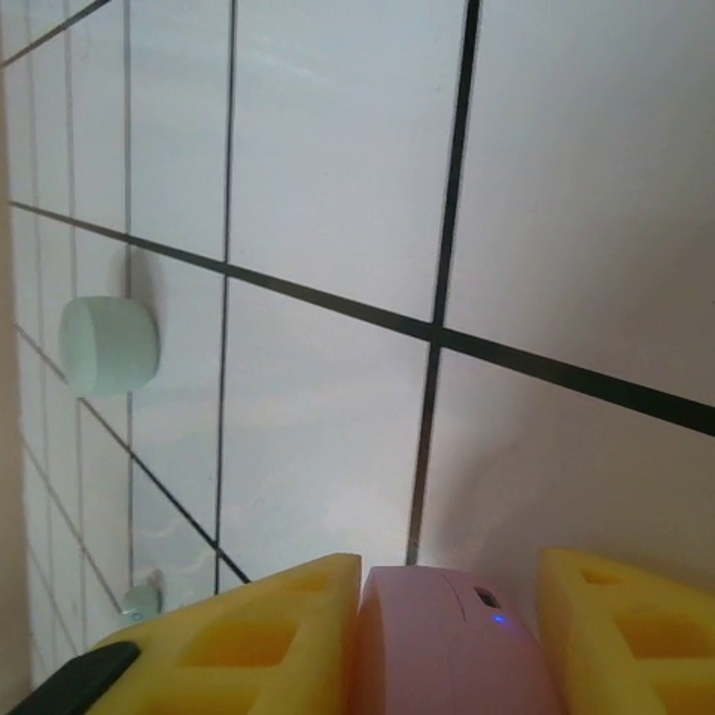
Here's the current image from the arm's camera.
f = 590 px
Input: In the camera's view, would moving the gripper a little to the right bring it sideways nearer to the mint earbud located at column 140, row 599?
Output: no
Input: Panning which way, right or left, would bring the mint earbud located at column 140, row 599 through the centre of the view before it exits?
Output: left
